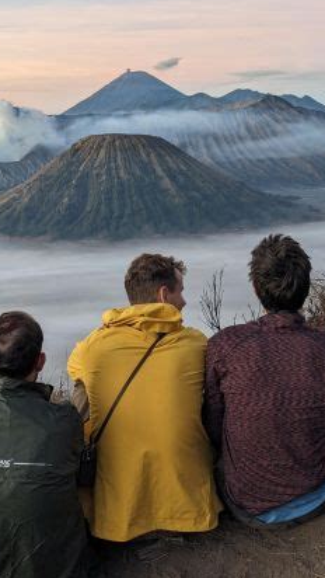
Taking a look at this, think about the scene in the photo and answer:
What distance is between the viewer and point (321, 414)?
3.65m

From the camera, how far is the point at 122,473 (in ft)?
11.7

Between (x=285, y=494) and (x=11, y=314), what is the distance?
1.41m

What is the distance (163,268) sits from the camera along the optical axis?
3718mm

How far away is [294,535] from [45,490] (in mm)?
1211

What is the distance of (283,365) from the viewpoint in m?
3.61

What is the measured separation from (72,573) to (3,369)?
0.85 m

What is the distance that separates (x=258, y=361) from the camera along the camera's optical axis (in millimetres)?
3617

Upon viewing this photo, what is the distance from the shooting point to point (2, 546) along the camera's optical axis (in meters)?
3.26

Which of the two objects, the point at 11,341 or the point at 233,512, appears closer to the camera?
the point at 11,341

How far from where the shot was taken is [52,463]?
3.26 metres

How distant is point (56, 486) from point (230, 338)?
3.04 feet

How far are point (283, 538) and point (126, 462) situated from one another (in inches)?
32.3

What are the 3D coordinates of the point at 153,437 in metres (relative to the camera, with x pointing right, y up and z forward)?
(-0.04, -0.59, 3.58)

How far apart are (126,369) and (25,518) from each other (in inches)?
27.7

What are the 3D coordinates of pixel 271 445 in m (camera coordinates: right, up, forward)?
(0.44, -0.64, 3.65)

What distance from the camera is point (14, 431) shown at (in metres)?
3.23

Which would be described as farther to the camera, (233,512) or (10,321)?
(233,512)

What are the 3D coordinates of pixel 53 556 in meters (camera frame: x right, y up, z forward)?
(-0.41, -1.00, 3.38)

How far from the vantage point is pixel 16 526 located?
10.6 ft
